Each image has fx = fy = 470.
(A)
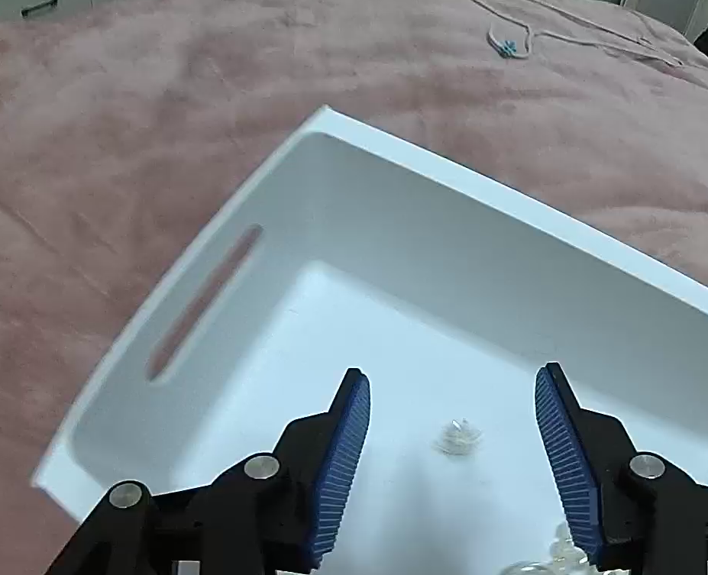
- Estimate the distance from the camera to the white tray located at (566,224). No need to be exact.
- 17 cm.
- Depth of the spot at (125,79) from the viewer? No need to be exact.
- 35 cm.
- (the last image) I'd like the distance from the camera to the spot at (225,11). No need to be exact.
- 42 cm.
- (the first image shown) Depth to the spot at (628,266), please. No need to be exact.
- 16 cm.
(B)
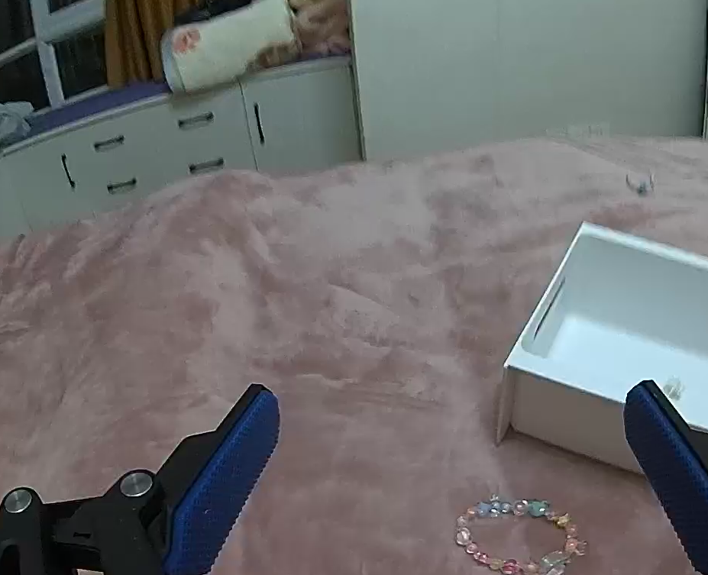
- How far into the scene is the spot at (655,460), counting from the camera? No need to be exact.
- 8 cm.
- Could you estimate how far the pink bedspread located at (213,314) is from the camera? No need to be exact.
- 45 cm.
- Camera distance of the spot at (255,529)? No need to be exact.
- 29 cm.
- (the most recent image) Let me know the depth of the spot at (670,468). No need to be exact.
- 7 cm.
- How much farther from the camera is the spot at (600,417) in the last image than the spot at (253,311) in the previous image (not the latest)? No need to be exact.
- 4 cm.
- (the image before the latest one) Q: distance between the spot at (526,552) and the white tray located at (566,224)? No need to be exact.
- 16 cm.
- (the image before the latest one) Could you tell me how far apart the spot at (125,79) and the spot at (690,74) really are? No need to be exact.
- 62 cm.
